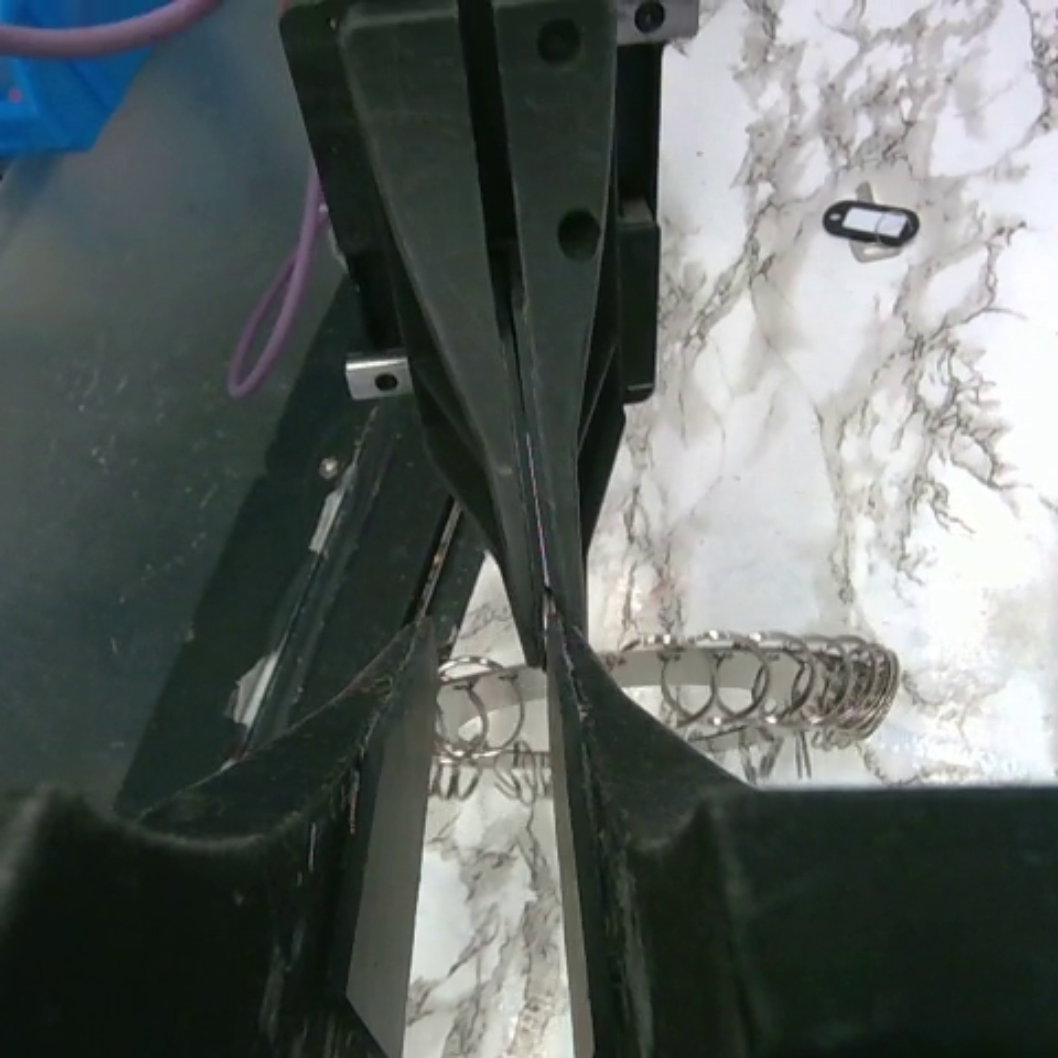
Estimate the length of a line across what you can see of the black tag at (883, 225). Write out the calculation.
Physical span: about 4.7 cm
Endpoints: (825, 215), (916, 231)
Span in pixels = sqrt((916 - 825)^2 + (231 - 215)^2) = 92 px
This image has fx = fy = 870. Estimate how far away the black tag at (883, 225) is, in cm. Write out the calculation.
Depth = focal length * physical span / span in pixels = 870 * 4.7 / 92 = 44.4 cm
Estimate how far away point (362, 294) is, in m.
0.209
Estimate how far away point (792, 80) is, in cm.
50.8
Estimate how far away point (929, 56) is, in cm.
48.6
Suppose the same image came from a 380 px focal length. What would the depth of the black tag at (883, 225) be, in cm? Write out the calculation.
Depth = focal length * physical span / span in pixels = 380 * 4.7 / 92 = 19.4 cm
